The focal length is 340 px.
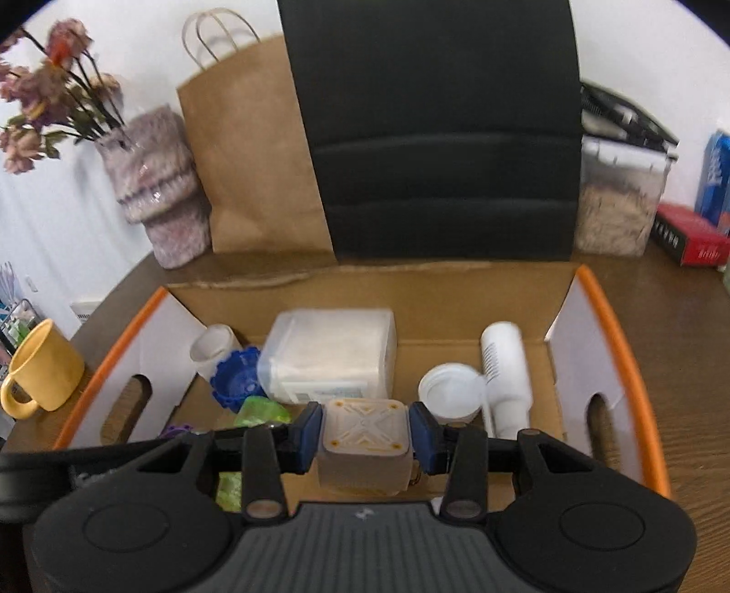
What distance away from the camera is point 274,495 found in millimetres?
60

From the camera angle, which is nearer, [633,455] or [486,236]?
[633,455]

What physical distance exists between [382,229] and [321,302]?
0.445 feet

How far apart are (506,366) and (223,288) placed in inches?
8.63

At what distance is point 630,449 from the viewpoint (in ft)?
0.36

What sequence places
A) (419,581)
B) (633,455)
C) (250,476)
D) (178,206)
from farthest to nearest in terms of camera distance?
(178,206), (633,455), (250,476), (419,581)

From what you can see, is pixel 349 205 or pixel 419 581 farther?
pixel 349 205

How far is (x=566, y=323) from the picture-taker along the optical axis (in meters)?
0.20

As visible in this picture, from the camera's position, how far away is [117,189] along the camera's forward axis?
35.3 centimetres

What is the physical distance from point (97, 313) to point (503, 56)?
0.63 m

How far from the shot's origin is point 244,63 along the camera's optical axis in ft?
0.91

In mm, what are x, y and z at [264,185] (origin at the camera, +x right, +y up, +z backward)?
(-122, 171, -368)

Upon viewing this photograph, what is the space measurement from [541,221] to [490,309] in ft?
0.45

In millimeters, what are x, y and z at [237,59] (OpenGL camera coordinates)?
(-148, 309, -275)

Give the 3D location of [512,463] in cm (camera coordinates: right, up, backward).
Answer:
(4.2, -3.9, -8.6)

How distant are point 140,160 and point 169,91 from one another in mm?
137

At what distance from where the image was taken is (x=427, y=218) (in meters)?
0.32

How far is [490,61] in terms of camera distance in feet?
0.64

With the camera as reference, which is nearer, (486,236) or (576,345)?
(576,345)

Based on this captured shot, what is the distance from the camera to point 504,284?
0.670 ft

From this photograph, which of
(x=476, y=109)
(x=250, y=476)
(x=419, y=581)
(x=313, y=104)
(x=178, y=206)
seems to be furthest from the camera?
(x=178, y=206)

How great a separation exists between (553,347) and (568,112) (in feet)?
0.65

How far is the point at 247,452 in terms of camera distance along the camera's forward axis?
0.08 meters
